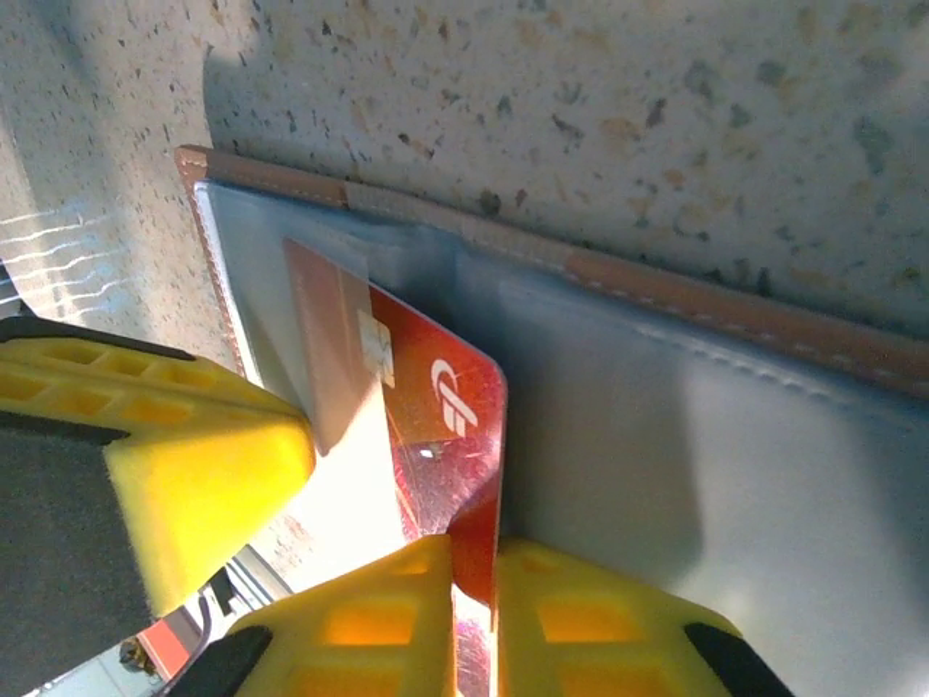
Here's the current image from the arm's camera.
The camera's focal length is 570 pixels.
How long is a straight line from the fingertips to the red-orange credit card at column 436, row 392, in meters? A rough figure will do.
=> 0.03 meters in a straight line.
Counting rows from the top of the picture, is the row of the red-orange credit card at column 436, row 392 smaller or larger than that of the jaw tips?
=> The row number is smaller for the red-orange credit card at column 436, row 392.
